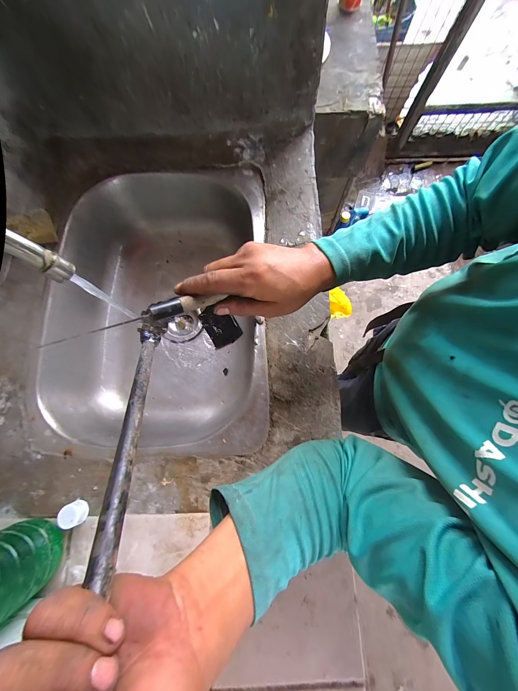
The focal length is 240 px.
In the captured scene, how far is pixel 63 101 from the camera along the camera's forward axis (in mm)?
431

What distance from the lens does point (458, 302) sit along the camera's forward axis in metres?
0.27

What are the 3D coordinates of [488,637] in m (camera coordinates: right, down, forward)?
(0.132, 0.167, 0.139)

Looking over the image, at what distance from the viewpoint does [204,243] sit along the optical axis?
0.62m

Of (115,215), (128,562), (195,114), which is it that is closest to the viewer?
(128,562)

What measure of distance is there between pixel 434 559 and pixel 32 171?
809mm

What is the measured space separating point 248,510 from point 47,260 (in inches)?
11.19

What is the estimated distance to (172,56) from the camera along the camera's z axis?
39.5 cm

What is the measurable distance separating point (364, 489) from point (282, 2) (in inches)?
25.92

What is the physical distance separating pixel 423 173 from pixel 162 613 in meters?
2.34

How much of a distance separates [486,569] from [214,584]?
0.18 m

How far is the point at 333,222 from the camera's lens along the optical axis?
1041 mm

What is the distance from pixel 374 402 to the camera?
1.770ft

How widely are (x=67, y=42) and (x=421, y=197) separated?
557 millimetres

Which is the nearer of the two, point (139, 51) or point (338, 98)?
point (139, 51)

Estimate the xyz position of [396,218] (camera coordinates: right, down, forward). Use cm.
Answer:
(15.9, -14.8, 28.3)

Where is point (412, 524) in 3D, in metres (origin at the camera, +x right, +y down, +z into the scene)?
(0.121, 0.142, 0.193)

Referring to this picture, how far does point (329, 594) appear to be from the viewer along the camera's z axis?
1.090 feet

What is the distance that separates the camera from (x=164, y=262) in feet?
2.07

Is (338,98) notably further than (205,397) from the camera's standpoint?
Yes

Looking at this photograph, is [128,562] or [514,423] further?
[128,562]

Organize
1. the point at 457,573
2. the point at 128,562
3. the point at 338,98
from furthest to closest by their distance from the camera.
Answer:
the point at 338,98, the point at 128,562, the point at 457,573

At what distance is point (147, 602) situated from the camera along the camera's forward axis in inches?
5.77
